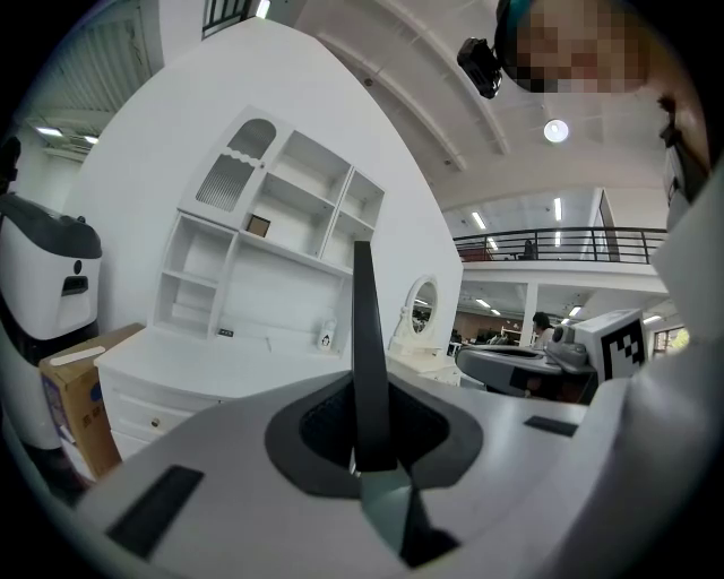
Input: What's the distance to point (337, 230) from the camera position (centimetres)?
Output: 114.7 cm
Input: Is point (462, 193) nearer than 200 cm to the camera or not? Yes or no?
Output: no
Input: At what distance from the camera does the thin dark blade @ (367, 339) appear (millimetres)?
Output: 100 mm
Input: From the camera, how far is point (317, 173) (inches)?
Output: 39.6 in
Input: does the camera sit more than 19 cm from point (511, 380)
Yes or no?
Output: no
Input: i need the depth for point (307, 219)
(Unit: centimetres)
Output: 101.4 cm
